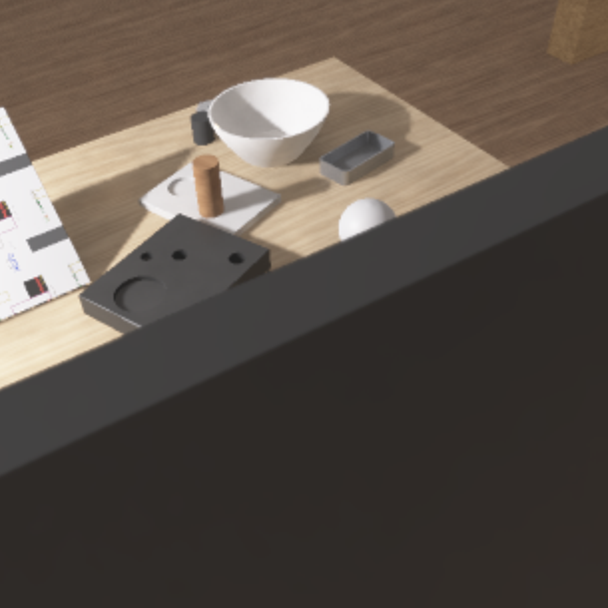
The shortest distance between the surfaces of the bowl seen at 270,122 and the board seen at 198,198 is 3 cm.
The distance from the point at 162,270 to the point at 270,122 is 30 cm.
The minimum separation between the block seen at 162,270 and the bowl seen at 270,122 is 11 cm.
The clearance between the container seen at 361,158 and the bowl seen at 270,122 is 2 cm.
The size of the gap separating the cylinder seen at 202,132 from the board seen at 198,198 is 5 cm.
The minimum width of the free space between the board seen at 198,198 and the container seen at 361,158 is 7 cm.
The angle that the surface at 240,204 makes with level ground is 0°.
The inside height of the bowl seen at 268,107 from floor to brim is 5 cm.
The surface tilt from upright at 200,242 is 90°.
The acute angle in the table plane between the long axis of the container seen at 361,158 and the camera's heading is 47°.
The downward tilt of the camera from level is 43°.
